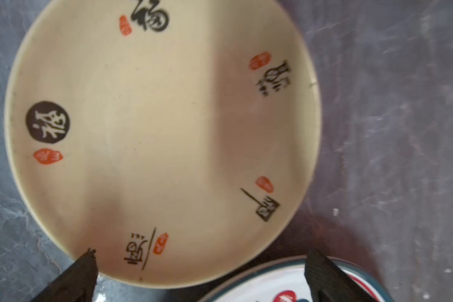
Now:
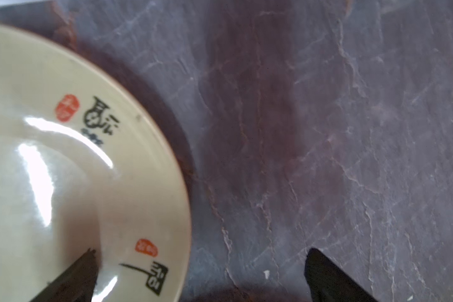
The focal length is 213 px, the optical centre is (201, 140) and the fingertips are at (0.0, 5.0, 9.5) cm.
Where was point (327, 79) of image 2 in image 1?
[409, 54]
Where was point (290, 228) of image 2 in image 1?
[360, 176]
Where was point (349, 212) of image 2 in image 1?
[408, 175]
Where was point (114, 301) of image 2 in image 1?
[225, 213]
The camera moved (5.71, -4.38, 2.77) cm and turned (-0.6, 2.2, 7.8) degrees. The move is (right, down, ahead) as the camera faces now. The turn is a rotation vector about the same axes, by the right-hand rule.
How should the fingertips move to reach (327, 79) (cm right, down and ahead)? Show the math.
In image 1: (409, 54)
Lens distortion: small
With the camera's turn undone = (409, 54) rotated by (0.6, -2.2, -7.8) degrees = (381, 28)
Parallax in x = 381 - 327 = 54 px
Pixels from centre = 381 - 201 = 180 px
Depth = (focal length × move right - pixels from centre × move ahead) / parallax = (213 × 5.71 - 180 × 2.77) / 54 = (1216.23 - 498.6) / 54 = 717.63 / 54 = 13.3 cm
Right of the camera ≈ 7.9 cm
Down from the camera ≈ -3.6 cm
Offset = (right, down, depth) - fingertips = (7.9, -3.6, 13.3) - (0.0, 5.0, 9.5) = (7.9, -8.6, 3.8) cm
Between the fingers? no
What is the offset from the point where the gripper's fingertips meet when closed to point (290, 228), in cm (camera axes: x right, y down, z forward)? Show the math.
In image 1: (360, 176)
Lens distortion: small
With the camera's turn undone = (360, 176) rotated by (0.6, -2.2, -7.8) degrees = (351, 152)
Parallax in y = 152 - 228 = -76 px
Pixels from centre = 152 - 140 = 12 px
Depth = (focal length × move down - pixels from centre × move ahead) / parallax = (213 × (-4.38) - 12 × 2.77) / (-76) = (-932.94 - 33.24) / (-76) = -966.18 / (-76) = 12.7 cm
Right of the camera ≈ 5.3 cm
Down from the camera ≈ 4.9 cm
Offset = (right, down, depth) - fingertips = (5.3, 4.9, 12.7) - (0.0, 5.0, 9.5) = (5.3, -0.1, 3.2) cm
Between the fingers? no
